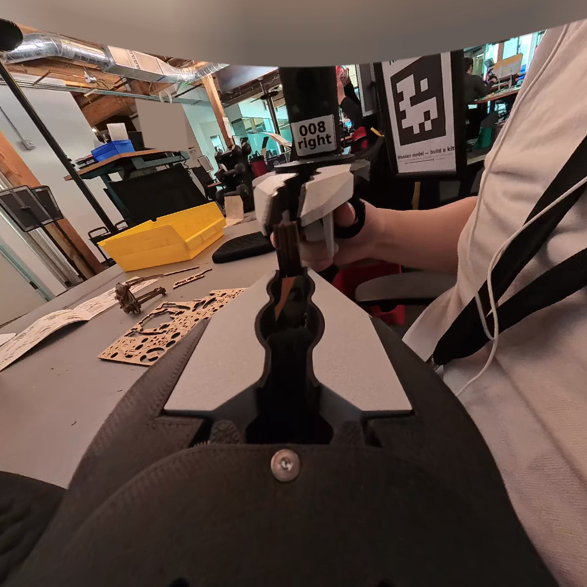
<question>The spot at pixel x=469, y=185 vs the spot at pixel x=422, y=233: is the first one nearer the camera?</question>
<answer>No.</answer>
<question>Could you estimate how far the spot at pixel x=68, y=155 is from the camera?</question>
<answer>It's 454.3 cm away.</answer>
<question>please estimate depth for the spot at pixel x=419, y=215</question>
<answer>Estimated at 27.7 cm.</answer>
